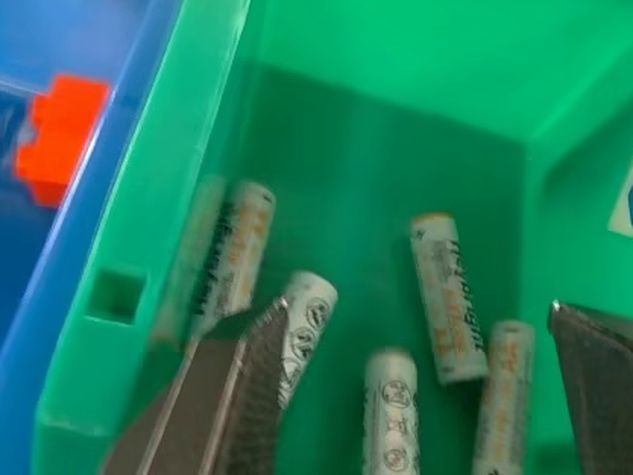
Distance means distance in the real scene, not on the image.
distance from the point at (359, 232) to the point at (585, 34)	0.100m
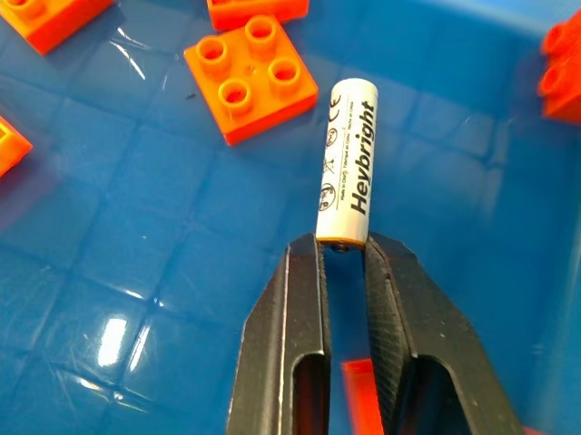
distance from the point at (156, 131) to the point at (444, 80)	0.102m
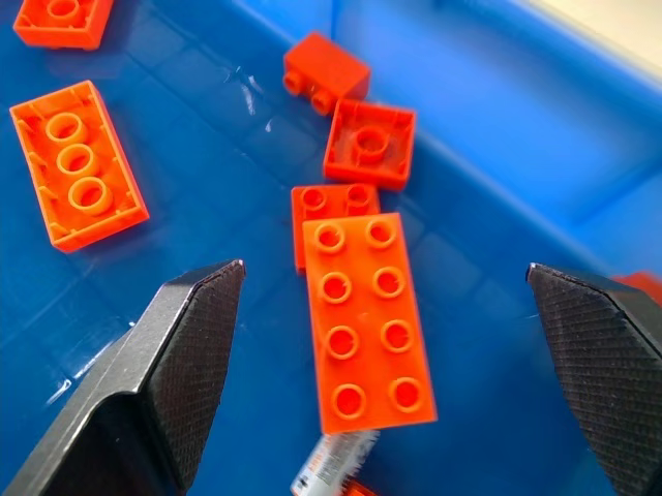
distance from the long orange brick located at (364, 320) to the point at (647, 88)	0.109m
